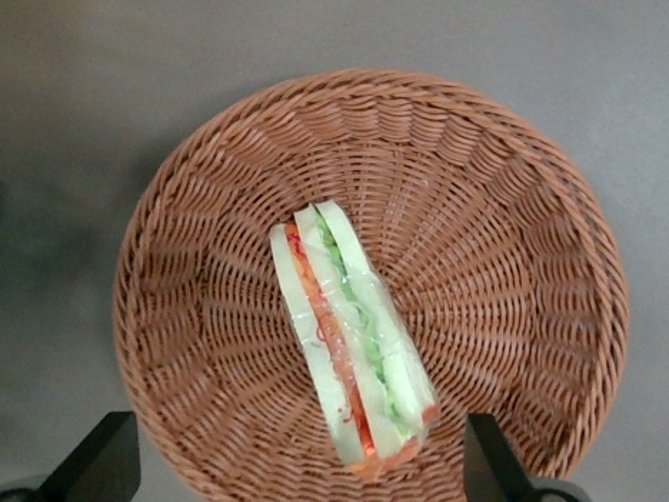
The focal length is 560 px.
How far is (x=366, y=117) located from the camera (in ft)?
1.024

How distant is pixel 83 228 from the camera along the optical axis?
0.375 meters

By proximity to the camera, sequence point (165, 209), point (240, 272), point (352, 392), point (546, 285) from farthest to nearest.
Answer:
point (240, 272), point (546, 285), point (165, 209), point (352, 392)

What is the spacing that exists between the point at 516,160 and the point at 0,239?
340mm

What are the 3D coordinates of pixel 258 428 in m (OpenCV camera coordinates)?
(-0.052, 0.121, 0.381)

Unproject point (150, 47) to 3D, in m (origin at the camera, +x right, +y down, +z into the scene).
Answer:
(-0.115, -0.128, 0.348)

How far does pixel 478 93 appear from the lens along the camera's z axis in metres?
0.285

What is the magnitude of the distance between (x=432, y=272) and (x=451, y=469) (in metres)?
0.131

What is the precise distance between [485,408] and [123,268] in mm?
241

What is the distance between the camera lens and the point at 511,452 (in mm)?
126

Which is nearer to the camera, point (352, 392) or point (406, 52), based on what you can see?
point (352, 392)

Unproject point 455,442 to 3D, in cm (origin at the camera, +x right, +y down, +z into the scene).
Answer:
(8.0, 12.7, 36.6)

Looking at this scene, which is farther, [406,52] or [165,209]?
[406,52]

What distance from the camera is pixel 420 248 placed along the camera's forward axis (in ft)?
1.118

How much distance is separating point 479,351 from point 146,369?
206 millimetres

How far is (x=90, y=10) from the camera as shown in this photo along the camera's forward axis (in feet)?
1.138

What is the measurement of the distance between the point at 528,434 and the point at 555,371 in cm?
4.3

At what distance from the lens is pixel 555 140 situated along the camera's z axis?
338 millimetres

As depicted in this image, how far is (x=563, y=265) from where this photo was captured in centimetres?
31.6

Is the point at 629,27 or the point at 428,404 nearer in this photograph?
the point at 428,404

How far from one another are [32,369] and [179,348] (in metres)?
0.126

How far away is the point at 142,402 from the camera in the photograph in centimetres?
33.6

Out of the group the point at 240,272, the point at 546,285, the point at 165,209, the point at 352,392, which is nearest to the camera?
the point at 352,392
